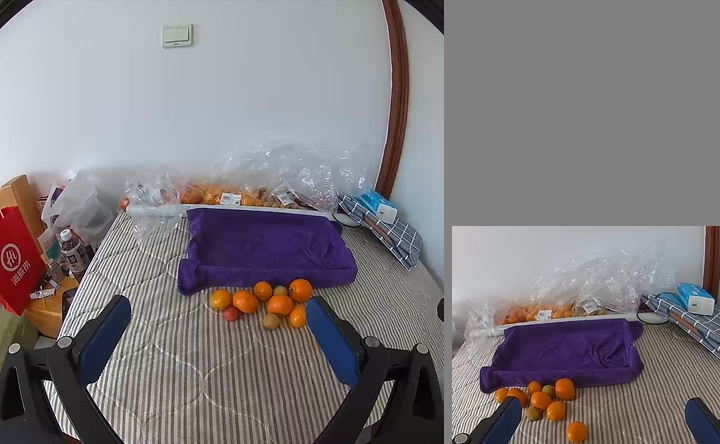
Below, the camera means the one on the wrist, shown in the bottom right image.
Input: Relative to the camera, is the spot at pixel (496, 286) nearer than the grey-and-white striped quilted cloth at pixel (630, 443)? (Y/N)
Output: N.
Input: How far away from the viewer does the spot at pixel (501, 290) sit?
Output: 27.3 inches.
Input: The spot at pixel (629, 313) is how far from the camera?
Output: 22.2 inches.
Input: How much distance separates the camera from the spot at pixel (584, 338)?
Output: 20.3 inches.
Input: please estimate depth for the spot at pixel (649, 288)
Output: 19.3 inches.
